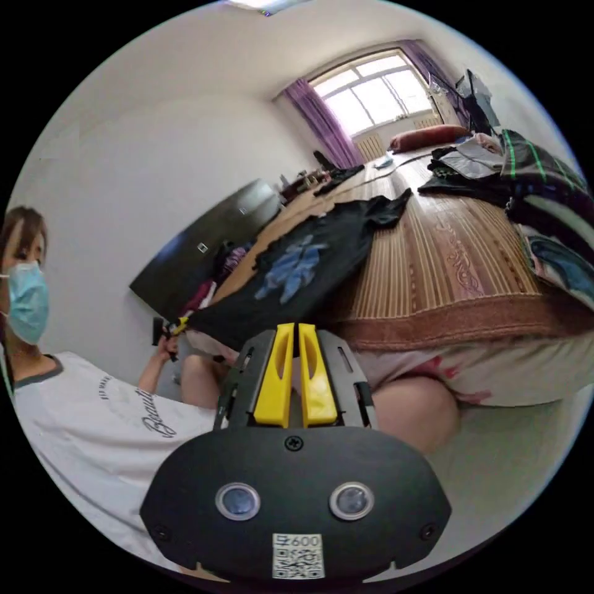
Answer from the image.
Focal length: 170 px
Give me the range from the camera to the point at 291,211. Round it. In this image, the depth of the point at 291,211 is roughly 162 centimetres.
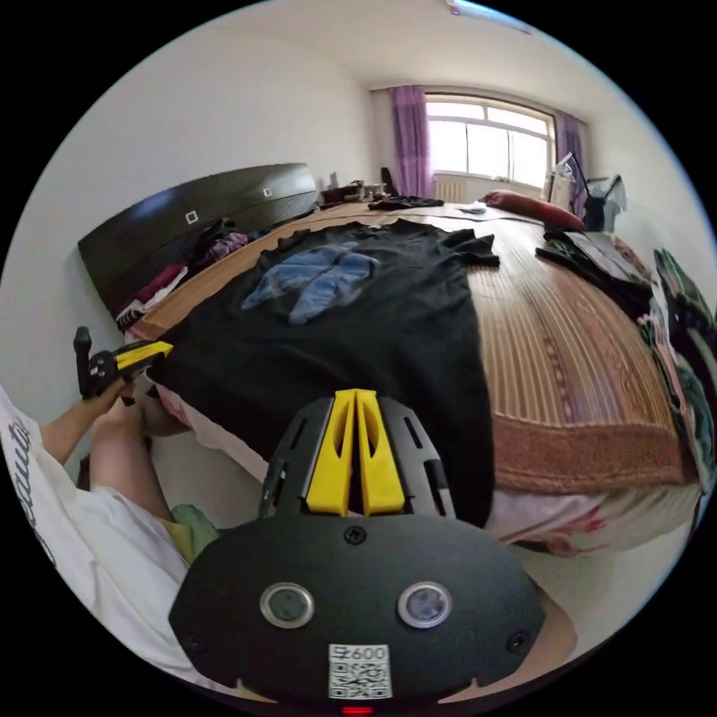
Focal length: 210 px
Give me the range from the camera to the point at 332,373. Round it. In this image, the depth of the point at 332,373 is roughly 25 centimetres.
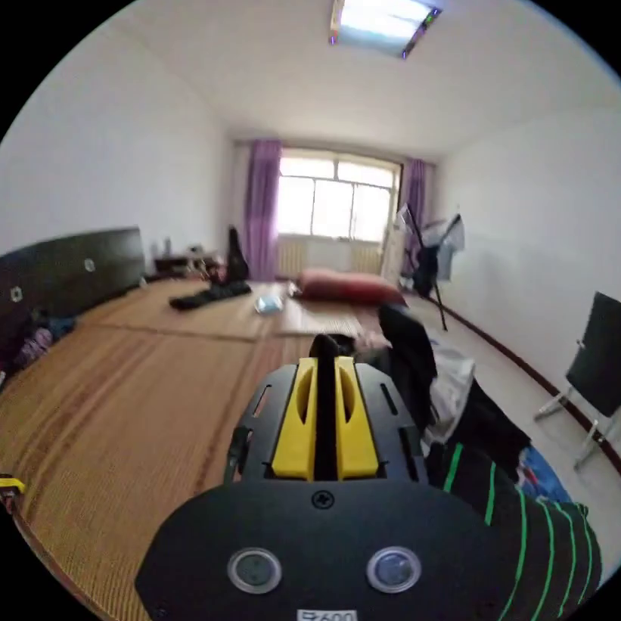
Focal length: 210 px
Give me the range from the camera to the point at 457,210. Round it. In this image, the depth of the point at 457,210 is roughly 313 centimetres.
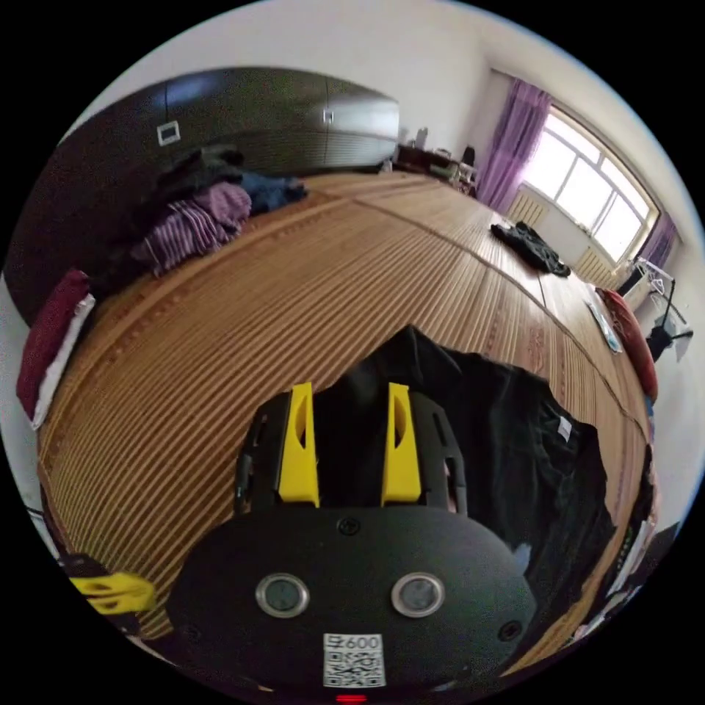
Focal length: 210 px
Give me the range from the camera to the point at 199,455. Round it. In this image, the depth of the point at 199,455 is roughly 12 centimetres.
